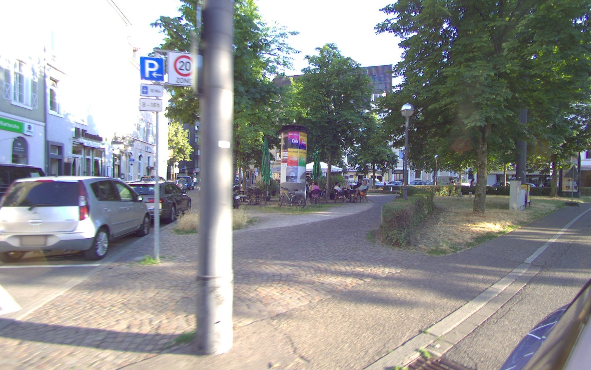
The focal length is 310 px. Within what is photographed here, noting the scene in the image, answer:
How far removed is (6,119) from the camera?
15930 millimetres

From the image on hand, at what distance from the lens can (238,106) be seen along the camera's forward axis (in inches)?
110

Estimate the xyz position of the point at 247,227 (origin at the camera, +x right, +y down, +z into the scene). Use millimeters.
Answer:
(-1266, 1263, 8741)

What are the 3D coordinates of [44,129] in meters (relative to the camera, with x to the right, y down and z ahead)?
(-15.29, -3.10, 18.88)

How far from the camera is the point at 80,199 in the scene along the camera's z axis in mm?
5395

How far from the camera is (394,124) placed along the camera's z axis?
1100 cm

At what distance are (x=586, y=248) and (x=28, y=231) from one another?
36.2ft

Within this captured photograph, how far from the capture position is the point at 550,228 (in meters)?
9.48

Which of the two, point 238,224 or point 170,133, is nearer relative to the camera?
point 238,224

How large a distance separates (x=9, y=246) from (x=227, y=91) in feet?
16.8

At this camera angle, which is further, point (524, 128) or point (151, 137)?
point (151, 137)

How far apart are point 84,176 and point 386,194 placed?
21783 mm

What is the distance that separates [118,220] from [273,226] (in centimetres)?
408

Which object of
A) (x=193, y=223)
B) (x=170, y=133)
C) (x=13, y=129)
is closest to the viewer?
(x=193, y=223)

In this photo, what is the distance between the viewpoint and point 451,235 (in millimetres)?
7633

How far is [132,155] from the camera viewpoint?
32787 millimetres

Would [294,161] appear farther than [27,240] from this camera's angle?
Yes

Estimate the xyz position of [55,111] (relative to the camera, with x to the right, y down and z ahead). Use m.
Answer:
(-15.64, -4.42, 20.21)

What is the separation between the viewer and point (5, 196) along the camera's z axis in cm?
532

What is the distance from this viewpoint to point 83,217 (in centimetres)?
540

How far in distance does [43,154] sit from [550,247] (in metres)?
24.5

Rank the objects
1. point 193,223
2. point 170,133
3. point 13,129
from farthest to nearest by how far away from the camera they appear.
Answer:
point 170,133, point 13,129, point 193,223

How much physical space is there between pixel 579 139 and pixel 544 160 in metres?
4.73
